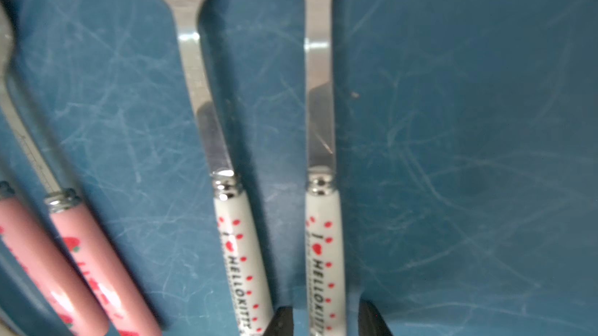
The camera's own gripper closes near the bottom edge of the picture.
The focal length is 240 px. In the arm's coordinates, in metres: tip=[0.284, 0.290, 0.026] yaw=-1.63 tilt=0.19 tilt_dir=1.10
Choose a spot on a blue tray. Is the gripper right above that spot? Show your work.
Blue tray: pixel (506, 73)
Spot straight below the gripper: (324, 319)
Gap right in the image ~ 0.042 m
Gap up in the image ~ 0.084 m
Image right, in the arm's axes = (cos(yaw), sin(yaw)) = (cos(-1.63), sin(-1.63)) = (-0.059, -0.998)
Image up, in the arm's axes = (-sin(yaw), cos(yaw)) = (0.998, -0.059)
Move = gap right * image right + gap up * image up = 0.042 * (-0.059, -0.998) + 0.084 * (0.998, -0.059) = (0.081, -0.047) m
Target = tip + move = (0.284, 0.290) + (0.081, -0.047) = (0.365, 0.243) m
Distance to move = sqrt(0.081**2 + (-0.047)**2) = 0.094 m
Lined up (within 0.02 m)? 0.094 >= 0.02, so no
